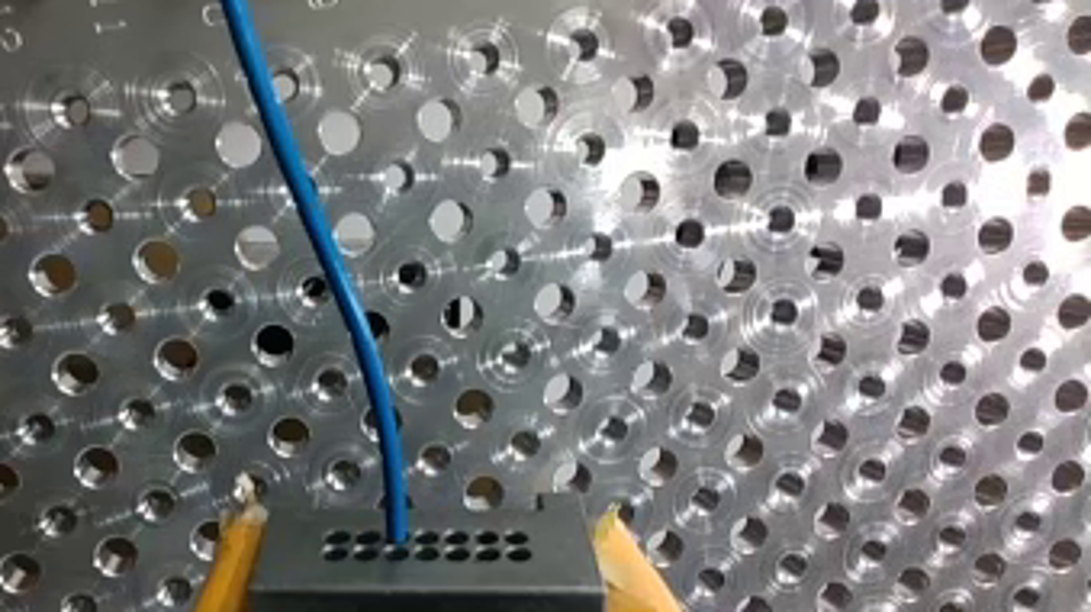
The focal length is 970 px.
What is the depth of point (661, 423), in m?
0.22
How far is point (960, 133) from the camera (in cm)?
20.9
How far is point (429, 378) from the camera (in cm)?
20.9
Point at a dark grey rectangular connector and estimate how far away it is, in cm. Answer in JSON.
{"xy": [490, 584], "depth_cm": 11.9}
